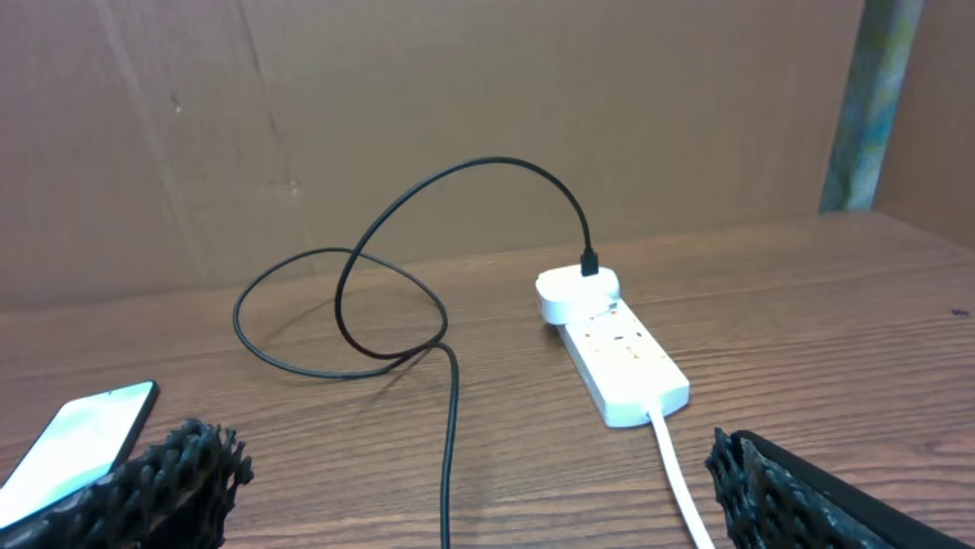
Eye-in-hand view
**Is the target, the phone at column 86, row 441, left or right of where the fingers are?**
Left

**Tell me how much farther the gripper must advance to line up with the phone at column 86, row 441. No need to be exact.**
21 centimetres

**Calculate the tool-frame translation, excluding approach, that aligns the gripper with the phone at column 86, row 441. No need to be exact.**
Left by 31 centimetres and down by 20 centimetres

